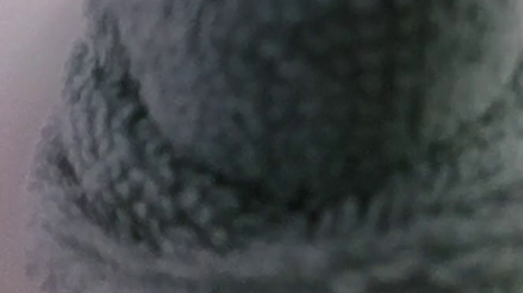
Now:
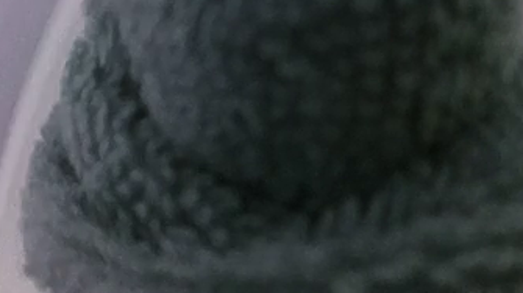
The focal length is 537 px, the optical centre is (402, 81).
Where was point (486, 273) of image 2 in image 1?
moved
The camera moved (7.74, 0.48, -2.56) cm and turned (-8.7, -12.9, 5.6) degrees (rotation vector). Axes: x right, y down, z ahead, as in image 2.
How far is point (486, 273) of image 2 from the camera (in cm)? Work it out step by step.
Match in image 1: it moved, so can't triangulate
Estimated depth ≈ 5.5 cm
